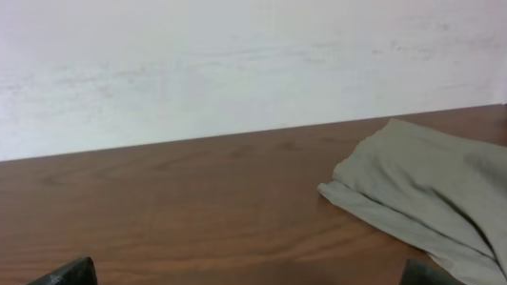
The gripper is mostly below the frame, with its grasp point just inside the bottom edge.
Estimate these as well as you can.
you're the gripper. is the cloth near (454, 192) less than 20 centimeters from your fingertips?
No.

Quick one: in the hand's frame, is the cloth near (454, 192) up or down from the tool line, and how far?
Down by 10.6 centimeters.

